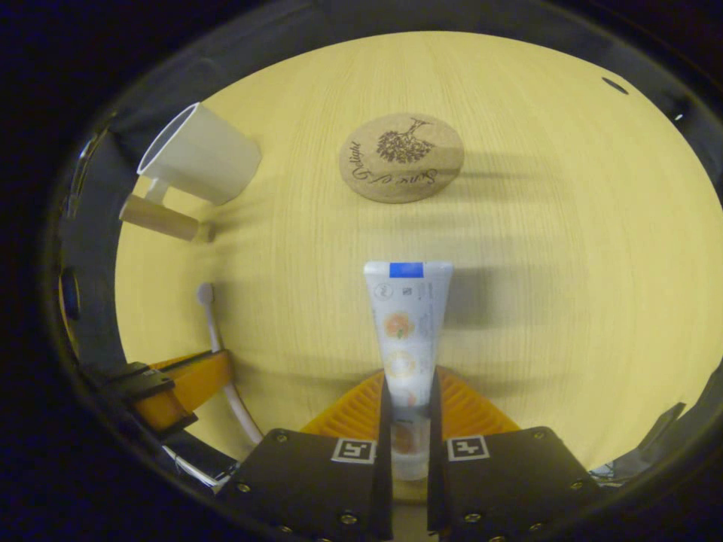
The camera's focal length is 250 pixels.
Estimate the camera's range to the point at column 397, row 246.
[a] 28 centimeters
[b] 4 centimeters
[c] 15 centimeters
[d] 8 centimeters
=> c
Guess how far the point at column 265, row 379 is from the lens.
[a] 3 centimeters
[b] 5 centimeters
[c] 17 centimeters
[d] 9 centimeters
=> c
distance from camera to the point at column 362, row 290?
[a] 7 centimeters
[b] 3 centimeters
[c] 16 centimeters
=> c
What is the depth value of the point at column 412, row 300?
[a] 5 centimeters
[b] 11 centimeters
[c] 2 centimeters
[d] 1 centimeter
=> b
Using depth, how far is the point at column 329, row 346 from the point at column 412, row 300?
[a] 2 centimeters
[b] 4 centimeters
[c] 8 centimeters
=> c
